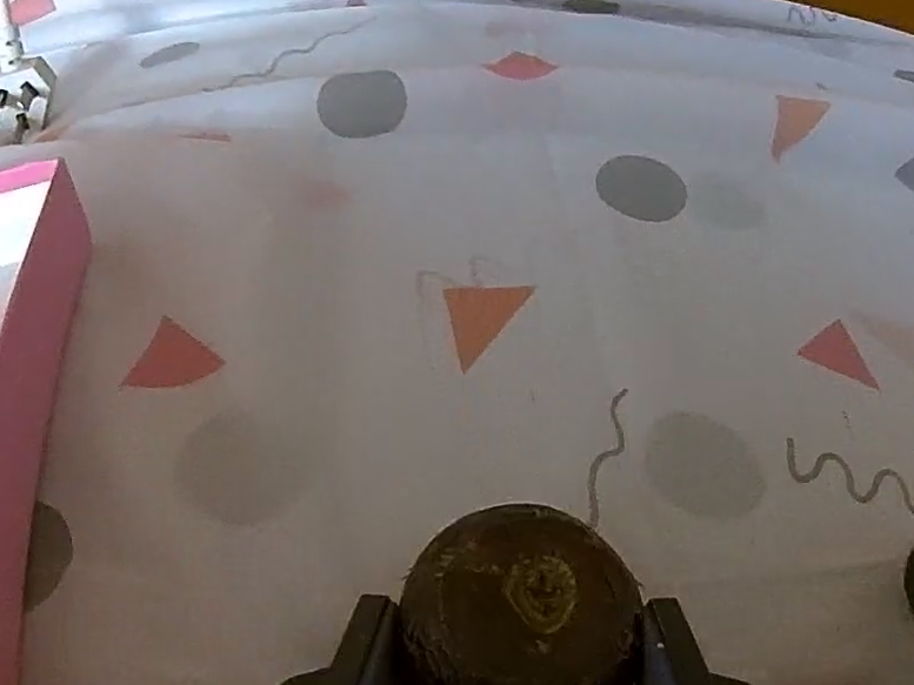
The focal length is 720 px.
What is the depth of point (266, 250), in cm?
18.8
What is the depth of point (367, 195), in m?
0.21
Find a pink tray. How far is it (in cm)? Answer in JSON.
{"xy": [11, 360], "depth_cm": 12.1}
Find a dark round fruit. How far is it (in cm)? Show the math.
Position in the image: (519, 626)
Opposite edges: (402, 622), (640, 632)
Size in pixels = sqrt((640 - 402)^2 + (632 - 622)^2) = 238 px
Real size: about 3.7 cm
Distance = focal length * real size / size in pixels = 720 * 3.7 / 238 = 11.2 cm
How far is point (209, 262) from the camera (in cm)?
18.3
